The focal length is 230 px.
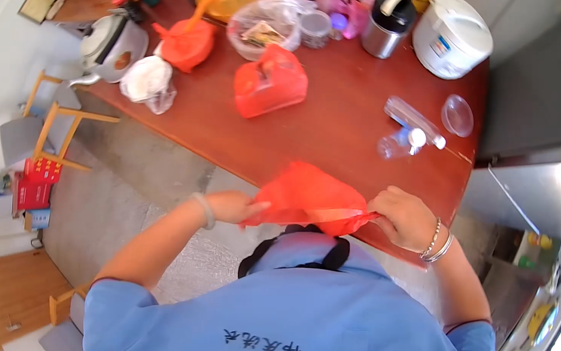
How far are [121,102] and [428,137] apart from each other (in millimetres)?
1023

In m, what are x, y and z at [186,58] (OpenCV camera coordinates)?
(-0.259, -0.325, 0.552)

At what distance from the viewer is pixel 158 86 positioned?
1.842 feet

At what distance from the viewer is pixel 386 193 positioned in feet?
1.055

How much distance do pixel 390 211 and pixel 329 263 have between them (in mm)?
126

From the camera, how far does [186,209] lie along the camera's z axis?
13.17 inches

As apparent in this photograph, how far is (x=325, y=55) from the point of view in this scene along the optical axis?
591 millimetres

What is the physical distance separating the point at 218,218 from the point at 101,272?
8.48 inches

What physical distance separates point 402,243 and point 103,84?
1.066 m

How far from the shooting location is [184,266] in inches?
54.89

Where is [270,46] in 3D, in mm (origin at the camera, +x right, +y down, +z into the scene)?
(-20, -292, 469)

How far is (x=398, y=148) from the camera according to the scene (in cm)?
56.7

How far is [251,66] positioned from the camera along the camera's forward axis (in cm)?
49.9

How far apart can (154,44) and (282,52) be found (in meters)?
0.475

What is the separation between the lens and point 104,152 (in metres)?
1.459

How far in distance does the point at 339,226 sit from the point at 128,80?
70.1cm

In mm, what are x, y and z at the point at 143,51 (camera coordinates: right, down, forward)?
(-476, -434, 626)

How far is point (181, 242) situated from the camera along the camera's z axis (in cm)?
33.2
